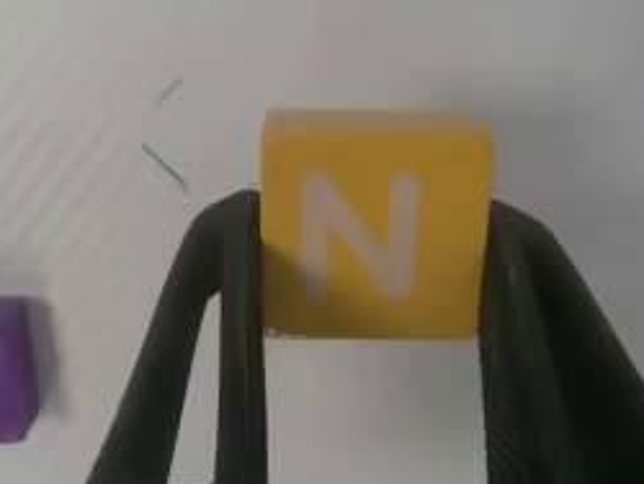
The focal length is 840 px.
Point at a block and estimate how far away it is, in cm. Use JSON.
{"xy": [377, 176], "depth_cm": 10.6}
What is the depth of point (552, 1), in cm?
16.2
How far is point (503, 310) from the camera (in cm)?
9.8
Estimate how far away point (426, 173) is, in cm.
10.6
